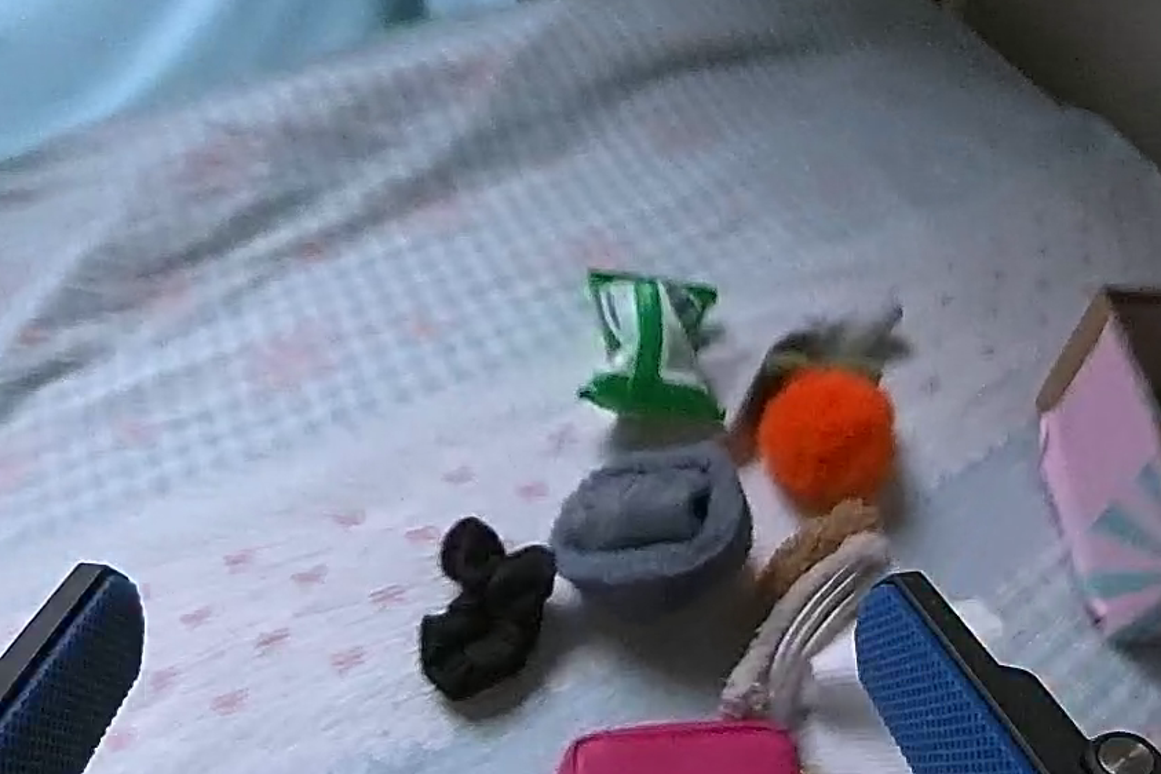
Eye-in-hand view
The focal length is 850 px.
Rejecting the object shown lower in the frame, which of the orange pompom or the black scrunchie would be chosen?
The orange pompom
Viewing this image upside down (turned, not mirrored), which side of the orange pompom is the black scrunchie on, right or left?
Right
On a mirror-reversed display of this view, which side of the orange pompom would the rolled grey sock at 646,530 show up on, right or left?
Right
